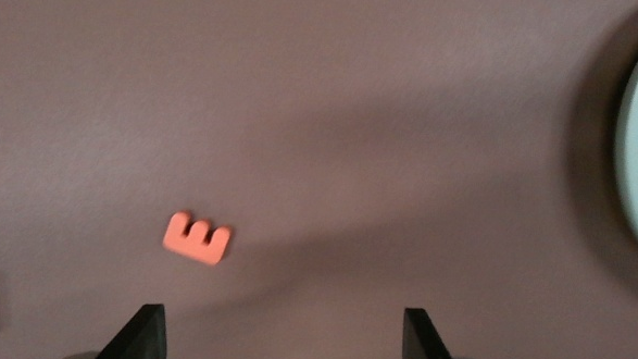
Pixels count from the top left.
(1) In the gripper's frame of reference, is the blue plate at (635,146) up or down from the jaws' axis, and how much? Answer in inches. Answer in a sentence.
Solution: The TCP, moving up or down in the gripper's frame to center on the blue plate at (635,146), needs to go 3 inches up.
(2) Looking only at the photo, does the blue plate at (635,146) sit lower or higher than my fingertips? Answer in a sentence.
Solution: The blue plate at (635,146) is higher in the photo.
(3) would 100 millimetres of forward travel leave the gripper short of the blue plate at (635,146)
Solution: nope
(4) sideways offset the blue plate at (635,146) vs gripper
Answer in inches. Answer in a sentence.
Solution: The left-right offset of the blue plate at (635,146) with respect to the end effector is 7 inches right.
